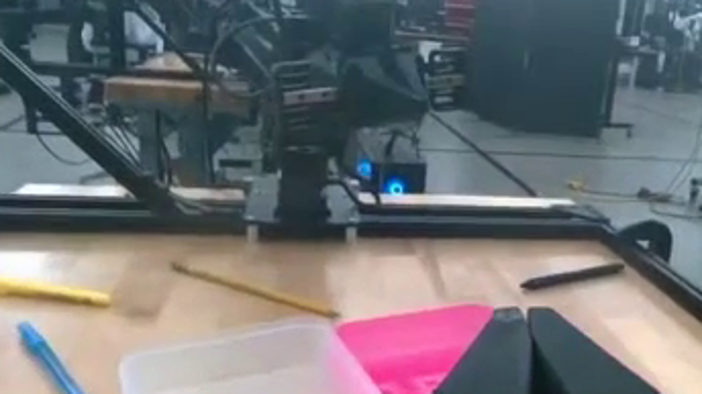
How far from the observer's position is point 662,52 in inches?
194.83

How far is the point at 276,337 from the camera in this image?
45.7 cm

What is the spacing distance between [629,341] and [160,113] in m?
1.711

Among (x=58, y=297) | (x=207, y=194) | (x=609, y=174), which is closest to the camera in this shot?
(x=58, y=297)

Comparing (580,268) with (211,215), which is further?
(211,215)

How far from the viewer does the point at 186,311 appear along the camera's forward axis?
0.571 metres

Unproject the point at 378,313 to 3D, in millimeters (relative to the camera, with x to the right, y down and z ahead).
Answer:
(25, 101, 579)

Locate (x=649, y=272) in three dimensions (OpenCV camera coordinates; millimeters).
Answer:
(321, 81, 671)

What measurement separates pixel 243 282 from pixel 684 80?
519.0 cm

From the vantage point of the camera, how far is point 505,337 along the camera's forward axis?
0.288 ft

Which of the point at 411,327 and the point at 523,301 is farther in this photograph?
the point at 523,301

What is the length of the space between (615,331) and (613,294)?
0.084 m

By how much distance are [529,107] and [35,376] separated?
5013 millimetres

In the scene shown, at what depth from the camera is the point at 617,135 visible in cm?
518.2

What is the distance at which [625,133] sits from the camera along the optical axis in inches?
201.68

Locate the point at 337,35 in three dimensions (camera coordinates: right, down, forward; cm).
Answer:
(-0.9, -14.5, 61.7)

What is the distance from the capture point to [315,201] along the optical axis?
756mm

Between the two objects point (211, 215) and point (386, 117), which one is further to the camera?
point (211, 215)

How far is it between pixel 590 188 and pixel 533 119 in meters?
1.335

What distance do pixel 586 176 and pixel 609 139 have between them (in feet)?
3.775

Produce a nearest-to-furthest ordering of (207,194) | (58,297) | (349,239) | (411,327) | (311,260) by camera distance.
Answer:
(411,327) → (58,297) → (311,260) → (349,239) → (207,194)

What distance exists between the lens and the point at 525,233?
0.791m

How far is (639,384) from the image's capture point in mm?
71
